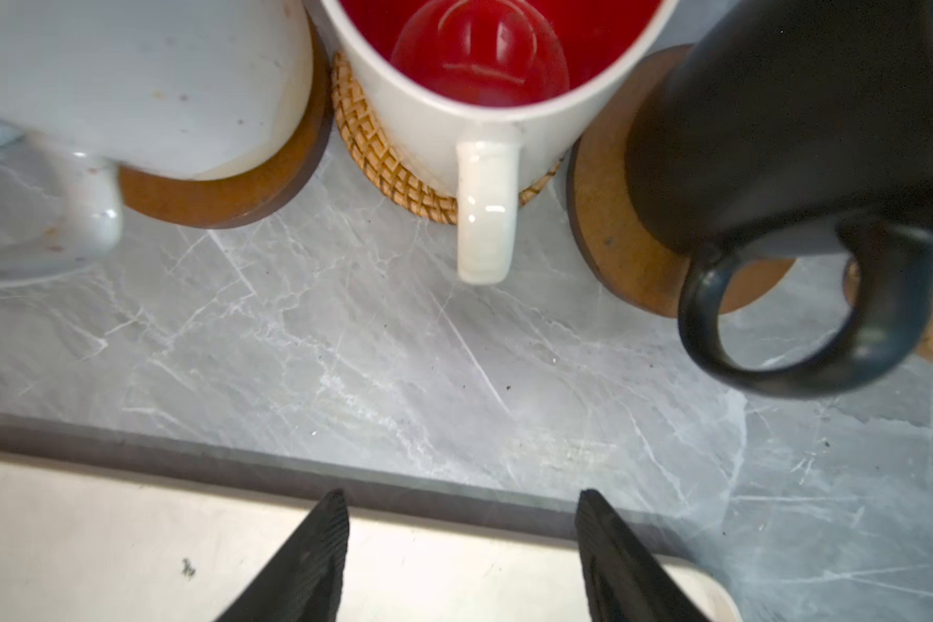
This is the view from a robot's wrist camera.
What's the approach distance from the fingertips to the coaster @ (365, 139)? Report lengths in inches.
~4.1 inches
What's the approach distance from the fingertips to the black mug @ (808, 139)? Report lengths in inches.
~0.9 inches
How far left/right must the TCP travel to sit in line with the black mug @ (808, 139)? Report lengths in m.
0.074 metres to the right
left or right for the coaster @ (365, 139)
left
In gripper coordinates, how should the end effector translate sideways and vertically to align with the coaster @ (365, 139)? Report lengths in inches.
1.8 inches to the left, then 3.2 inches up
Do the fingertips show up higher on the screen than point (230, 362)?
no
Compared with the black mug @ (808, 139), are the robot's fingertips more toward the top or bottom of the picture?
bottom
